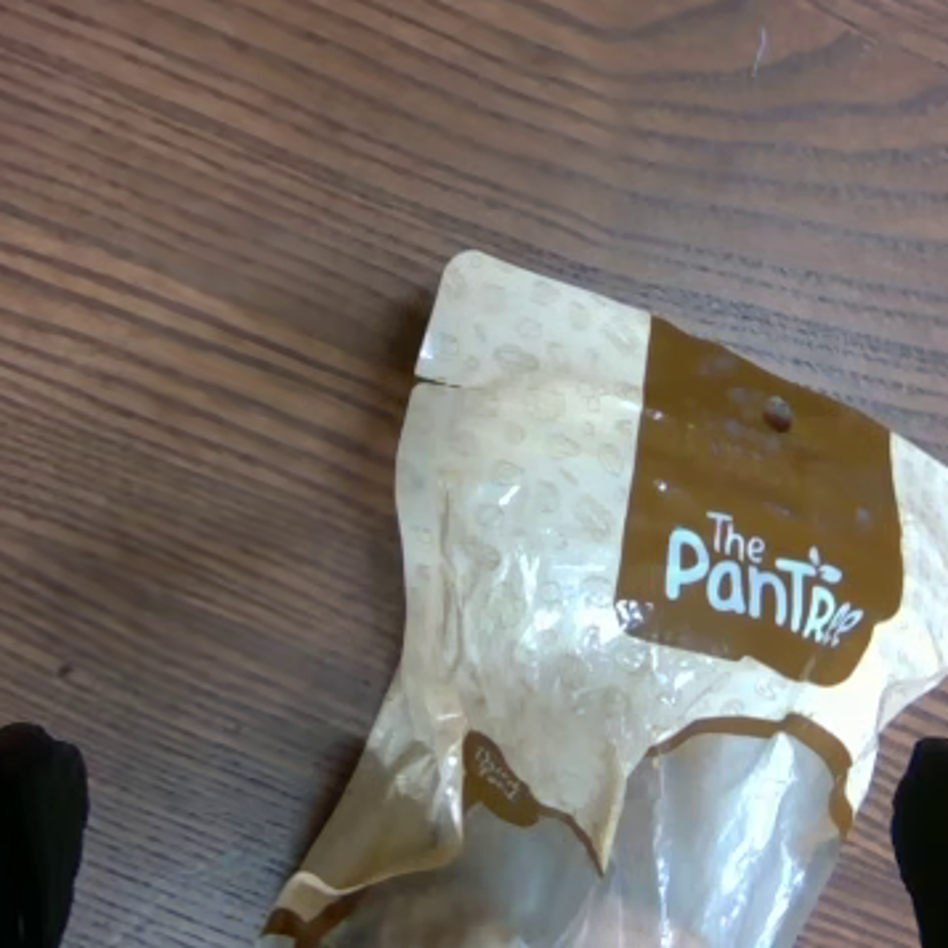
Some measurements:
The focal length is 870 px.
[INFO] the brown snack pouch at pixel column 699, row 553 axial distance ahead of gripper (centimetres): 6.5
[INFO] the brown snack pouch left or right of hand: right
